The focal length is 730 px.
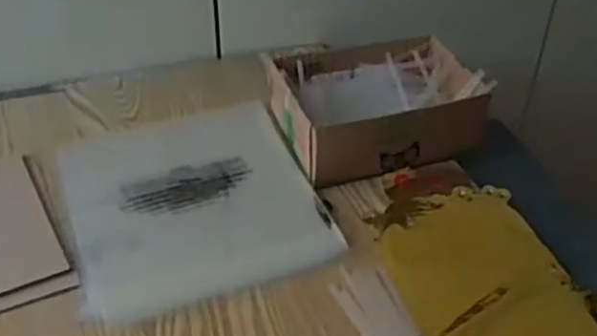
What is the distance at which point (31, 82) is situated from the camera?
81.6 cm

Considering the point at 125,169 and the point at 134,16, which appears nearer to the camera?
the point at 125,169

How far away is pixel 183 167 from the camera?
2.280 ft

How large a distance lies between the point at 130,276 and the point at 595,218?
0.769 meters

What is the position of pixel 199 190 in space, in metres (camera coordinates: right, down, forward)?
(-0.089, 0.021, 0.667)

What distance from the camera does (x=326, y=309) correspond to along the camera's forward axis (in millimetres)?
570

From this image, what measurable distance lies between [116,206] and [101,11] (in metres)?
0.249

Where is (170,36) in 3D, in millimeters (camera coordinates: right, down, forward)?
(-141, -146, 820)

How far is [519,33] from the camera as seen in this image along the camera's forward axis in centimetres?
102.0

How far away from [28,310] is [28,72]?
33.4 centimetres

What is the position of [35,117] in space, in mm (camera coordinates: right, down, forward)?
(-267, -51, 759)

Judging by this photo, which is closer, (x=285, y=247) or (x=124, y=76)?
(x=285, y=247)

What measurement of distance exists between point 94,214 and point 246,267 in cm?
14.8

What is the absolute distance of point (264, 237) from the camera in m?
0.622

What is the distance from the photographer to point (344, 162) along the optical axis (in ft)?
2.204

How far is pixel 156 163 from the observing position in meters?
0.699

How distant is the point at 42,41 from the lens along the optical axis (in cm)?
79.6

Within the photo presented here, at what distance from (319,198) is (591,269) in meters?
0.641

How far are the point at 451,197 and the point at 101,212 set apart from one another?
1.036 feet

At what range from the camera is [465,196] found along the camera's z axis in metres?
0.674

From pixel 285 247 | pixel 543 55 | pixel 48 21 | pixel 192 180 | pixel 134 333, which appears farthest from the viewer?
pixel 543 55

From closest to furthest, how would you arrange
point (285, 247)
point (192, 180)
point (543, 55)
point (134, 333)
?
point (134, 333) < point (285, 247) < point (192, 180) < point (543, 55)
